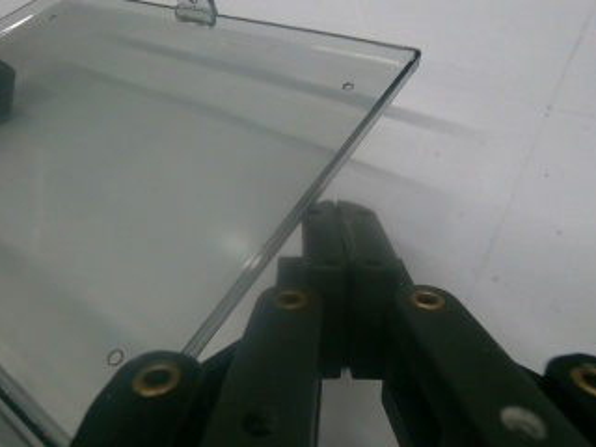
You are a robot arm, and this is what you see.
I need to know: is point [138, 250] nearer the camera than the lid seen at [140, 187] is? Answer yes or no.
yes
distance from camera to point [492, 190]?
12.7 centimetres
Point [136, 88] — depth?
19.5 centimetres
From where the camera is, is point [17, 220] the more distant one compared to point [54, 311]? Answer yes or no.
yes
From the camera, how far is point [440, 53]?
17.0 centimetres
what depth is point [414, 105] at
15.5 centimetres
